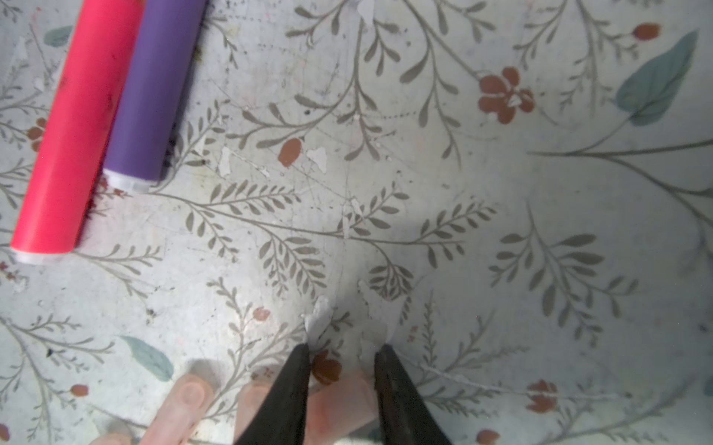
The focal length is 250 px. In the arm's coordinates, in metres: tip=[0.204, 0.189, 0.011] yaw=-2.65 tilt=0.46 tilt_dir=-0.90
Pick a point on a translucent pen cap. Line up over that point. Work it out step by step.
Translucent pen cap: at (339, 408)
Where the gripper would land: (341, 355)
Gap right in the picture ~ -0.001 m
Gap up in the picture ~ -0.020 m
Picture right, in the arm's axes = (cos(yaw), sin(yaw)) = (cos(-2.65), sin(-2.65)) = (-0.882, -0.472)
Picture up, in the arm's axes = (-sin(yaw), cos(yaw)) = (0.472, -0.882)
Move = gap right * picture right + gap up * picture up = -0.001 * (-0.882, -0.472) + (-0.020) * (0.472, -0.882) = (-0.009, 0.018) m
Goal = tip + move = (0.204, 0.189) + (-0.009, 0.018) = (0.195, 0.207) m
Distance to move = sqrt((-0.009)**2 + 0.018**2) = 0.02012 m
Lined up already (within 0.02 m)? 0.02012 >= 0.02, so no
